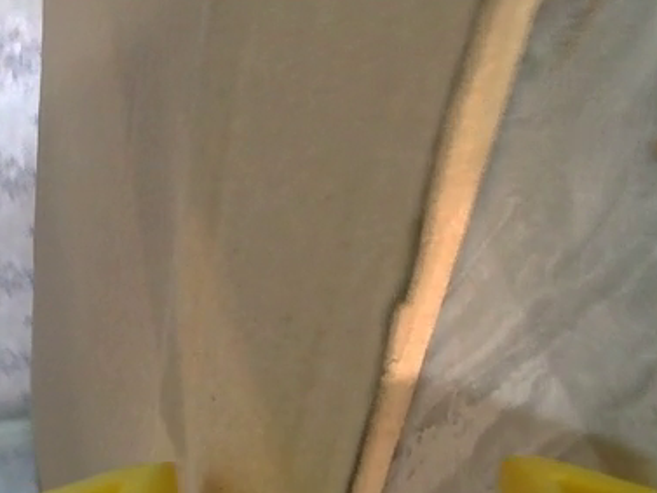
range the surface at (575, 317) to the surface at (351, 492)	2.4in
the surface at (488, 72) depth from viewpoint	4.1in
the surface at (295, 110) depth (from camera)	5.2in
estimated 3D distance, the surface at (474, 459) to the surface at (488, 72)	2.6in
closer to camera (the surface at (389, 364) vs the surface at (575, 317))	The surface at (575, 317)
